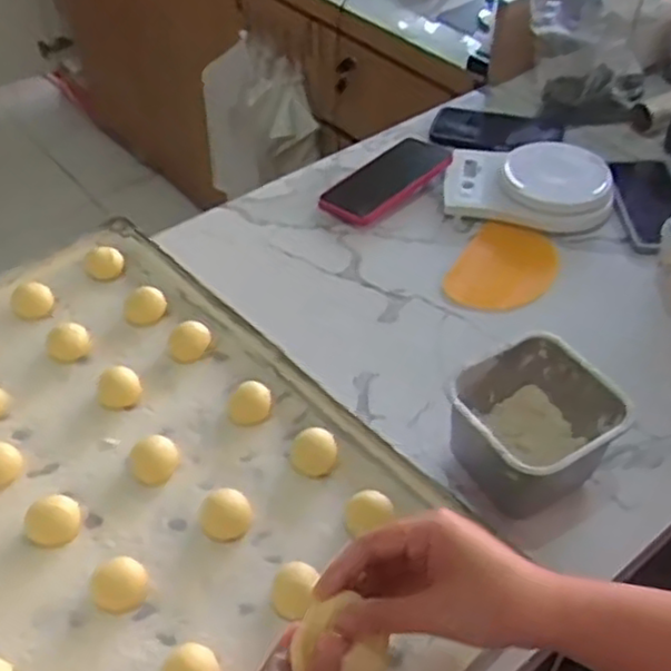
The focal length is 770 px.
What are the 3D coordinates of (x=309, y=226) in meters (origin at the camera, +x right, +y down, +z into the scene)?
(-0.030, -0.126, 0.896)

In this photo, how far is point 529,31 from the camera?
3.256ft

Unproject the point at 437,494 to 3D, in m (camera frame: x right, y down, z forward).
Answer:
(0.084, 0.130, 0.631)

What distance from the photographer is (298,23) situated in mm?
1450

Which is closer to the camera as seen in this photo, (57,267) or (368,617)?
(368,617)

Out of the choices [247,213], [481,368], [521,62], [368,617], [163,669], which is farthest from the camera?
[521,62]

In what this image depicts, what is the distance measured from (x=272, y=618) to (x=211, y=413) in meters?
0.205

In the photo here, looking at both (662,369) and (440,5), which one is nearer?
(662,369)

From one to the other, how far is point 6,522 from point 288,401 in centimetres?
25.7

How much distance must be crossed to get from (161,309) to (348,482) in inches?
10.99

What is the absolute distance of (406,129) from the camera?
1.012m

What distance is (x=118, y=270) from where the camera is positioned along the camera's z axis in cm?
83.7

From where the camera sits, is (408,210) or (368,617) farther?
(408,210)

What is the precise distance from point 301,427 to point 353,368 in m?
0.080

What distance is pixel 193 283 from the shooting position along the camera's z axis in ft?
2.675

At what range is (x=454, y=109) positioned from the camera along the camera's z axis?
102.6cm

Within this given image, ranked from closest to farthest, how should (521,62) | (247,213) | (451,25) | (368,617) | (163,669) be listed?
(368,617) → (163,669) → (247,213) → (521,62) → (451,25)

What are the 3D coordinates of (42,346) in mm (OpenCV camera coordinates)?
(-289, 11, 765)

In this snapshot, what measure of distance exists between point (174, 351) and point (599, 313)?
42.1cm

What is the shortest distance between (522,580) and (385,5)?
1168 millimetres

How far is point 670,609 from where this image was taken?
41.3 centimetres

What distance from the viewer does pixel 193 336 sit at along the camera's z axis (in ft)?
2.469

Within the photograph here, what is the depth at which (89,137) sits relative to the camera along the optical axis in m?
2.492
